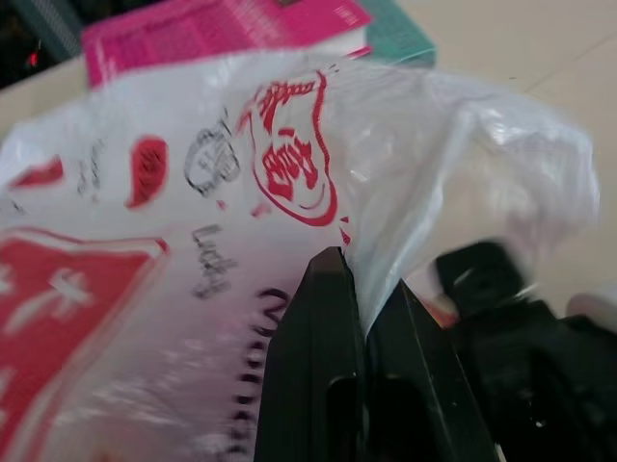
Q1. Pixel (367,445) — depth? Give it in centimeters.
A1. 6.1cm

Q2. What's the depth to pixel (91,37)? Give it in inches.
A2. 13.2in

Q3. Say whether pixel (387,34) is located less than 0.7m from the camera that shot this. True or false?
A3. true

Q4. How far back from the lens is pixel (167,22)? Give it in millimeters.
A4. 332mm

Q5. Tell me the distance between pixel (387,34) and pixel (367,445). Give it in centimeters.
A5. 35.4cm

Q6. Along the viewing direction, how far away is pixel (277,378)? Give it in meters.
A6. 0.059m

